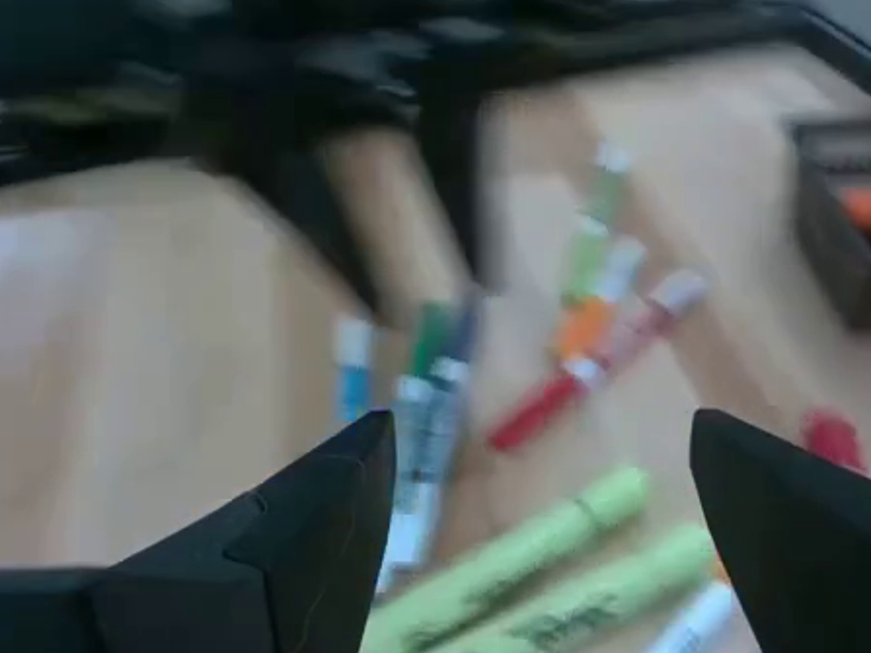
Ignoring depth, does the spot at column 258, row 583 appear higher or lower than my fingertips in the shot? The spot at column 258, row 583 is lower in the shot.
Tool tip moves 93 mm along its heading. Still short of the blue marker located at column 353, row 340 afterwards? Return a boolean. True
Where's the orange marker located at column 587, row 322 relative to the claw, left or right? Hmm, right.
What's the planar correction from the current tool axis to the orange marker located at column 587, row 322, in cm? The in-plane displacement from the gripper axis to the orange marker located at column 587, row 322 amounts to 3.7 cm to the right and 4.7 cm down.
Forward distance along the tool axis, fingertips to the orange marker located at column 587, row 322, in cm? The orange marker located at column 587, row 322: 17.7 cm.
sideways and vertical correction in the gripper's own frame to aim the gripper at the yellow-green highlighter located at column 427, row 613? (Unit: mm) You'd move 28 mm to the left and 103 mm down.
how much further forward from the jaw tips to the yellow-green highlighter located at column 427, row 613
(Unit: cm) 6.1 cm from the fingertips.
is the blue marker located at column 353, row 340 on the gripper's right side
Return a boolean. False
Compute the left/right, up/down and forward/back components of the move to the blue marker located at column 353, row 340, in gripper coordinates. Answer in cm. The TCP reaches the blue marker located at column 353, row 340 after a tool-frame translation of 7.1 cm to the left, 5.5 cm down and 17.6 cm forward.
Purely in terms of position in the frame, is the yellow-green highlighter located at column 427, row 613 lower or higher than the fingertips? The yellow-green highlighter located at column 427, row 613 is lower in the frame.
